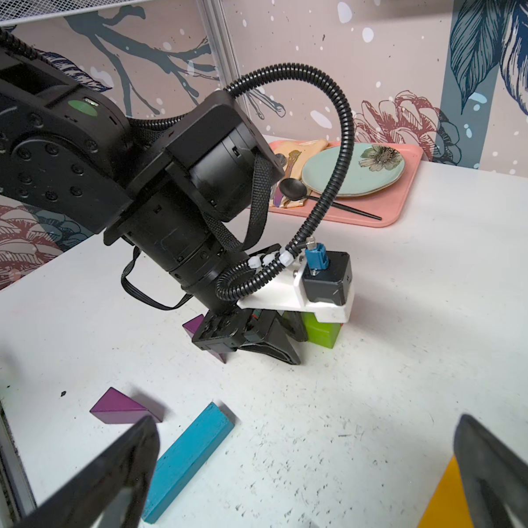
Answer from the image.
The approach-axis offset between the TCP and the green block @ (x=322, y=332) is 8 in.
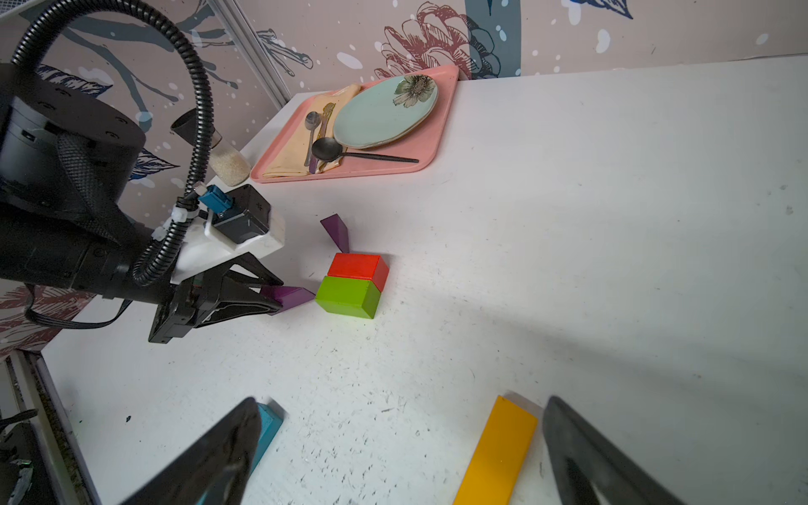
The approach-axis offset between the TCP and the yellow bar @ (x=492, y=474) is 2 in.
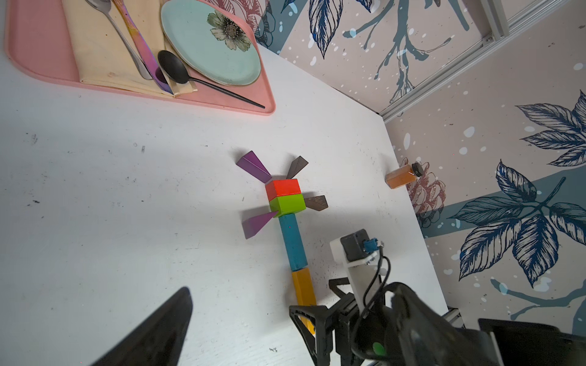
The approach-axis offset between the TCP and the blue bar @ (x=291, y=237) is 9 in.
